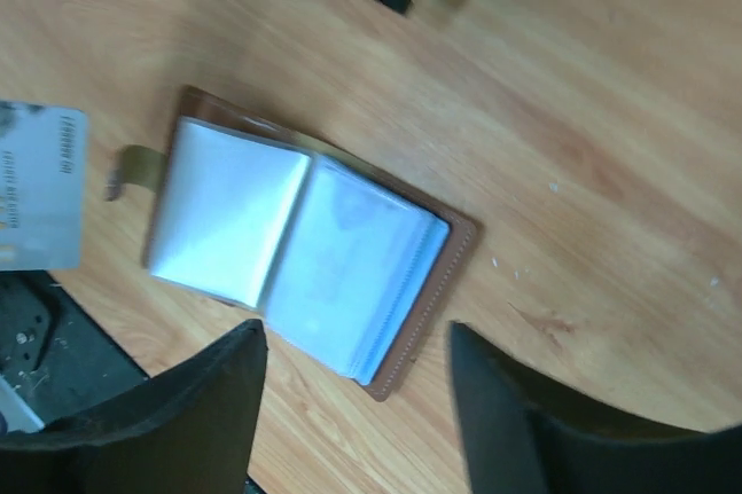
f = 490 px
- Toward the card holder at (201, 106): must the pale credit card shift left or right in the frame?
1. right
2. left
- 1
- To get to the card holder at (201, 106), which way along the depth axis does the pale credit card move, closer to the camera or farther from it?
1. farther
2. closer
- 1
